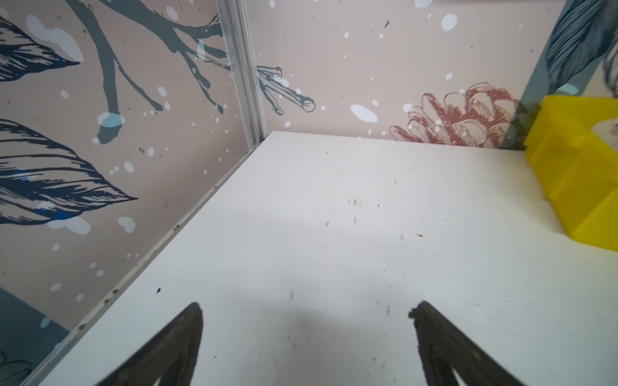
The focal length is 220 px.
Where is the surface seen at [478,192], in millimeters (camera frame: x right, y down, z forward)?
(267, 6, 339)

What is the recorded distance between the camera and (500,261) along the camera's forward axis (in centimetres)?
24.8

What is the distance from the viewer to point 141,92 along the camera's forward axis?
306 millimetres

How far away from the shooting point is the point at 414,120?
0.47 meters

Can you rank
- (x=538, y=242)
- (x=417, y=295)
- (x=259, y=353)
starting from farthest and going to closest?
(x=538, y=242) > (x=417, y=295) > (x=259, y=353)

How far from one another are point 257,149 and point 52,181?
1.011 ft

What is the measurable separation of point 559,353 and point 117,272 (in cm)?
49.3

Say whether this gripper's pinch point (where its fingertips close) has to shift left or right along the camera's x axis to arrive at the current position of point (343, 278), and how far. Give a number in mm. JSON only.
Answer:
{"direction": "right", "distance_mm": 40}

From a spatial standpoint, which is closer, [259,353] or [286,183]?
[259,353]

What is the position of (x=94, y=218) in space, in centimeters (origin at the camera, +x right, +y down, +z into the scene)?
(-26.8, 3.5, 27.2)

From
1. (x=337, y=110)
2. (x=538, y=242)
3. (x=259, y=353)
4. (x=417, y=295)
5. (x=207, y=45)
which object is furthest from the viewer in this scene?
(x=337, y=110)

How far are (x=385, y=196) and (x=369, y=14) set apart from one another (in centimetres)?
31.2

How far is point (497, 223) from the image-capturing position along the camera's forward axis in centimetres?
29.1

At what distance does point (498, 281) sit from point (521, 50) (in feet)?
1.23

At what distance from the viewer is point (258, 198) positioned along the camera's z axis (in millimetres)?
355

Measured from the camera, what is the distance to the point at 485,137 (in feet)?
1.46

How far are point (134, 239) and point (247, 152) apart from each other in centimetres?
31.4

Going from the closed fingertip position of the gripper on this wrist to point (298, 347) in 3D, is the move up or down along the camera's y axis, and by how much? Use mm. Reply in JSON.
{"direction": "down", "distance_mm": 81}

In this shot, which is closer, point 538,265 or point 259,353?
point 259,353

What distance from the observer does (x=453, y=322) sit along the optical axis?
201mm

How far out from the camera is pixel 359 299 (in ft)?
0.72

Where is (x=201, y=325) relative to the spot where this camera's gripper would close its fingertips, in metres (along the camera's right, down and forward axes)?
(-0.047, 0.007, 0.001)

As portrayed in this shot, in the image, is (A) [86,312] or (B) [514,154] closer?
(A) [86,312]

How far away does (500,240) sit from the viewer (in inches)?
10.60

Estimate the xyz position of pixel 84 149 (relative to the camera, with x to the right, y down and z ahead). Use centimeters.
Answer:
(-26.2, -4.3, 25.4)

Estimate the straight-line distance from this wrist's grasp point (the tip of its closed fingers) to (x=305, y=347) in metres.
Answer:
0.13
